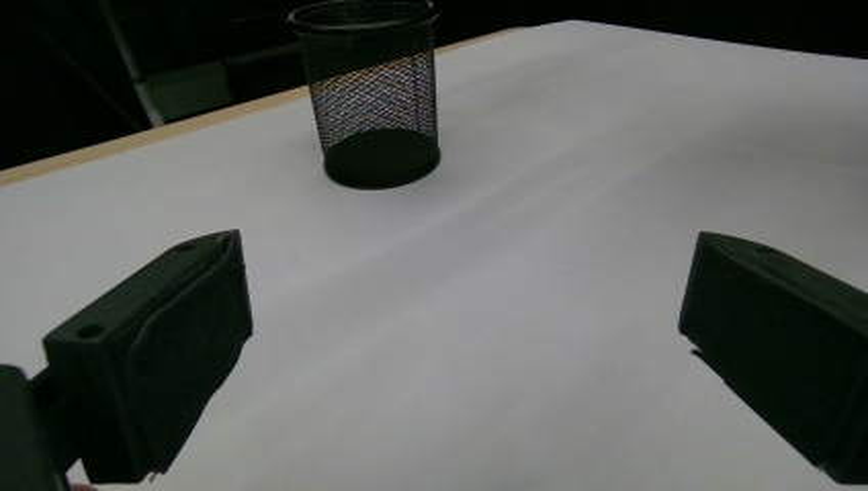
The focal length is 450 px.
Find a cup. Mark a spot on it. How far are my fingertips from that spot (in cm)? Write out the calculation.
Where the fingertips would meet: pixel (472, 275), depth: about 11.4 cm
Cup: pixel (365, 37), depth: about 24.1 cm
Forward = object depth - fingertip depth = 24.1 - 11.4 = 12.7 cm
Right of the fingertips: about -4.7 cm
Down from the fingertips: about -12.1 cm
Straight-line distance = sqrt(forward^2 + right^2 + down^2) = sqrt(12.7^2 + (-4.7)^2 + (-12.1)^2) = 18.2 cm
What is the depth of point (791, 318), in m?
0.072
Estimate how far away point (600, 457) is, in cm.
14.9
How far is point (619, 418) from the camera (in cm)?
15.9
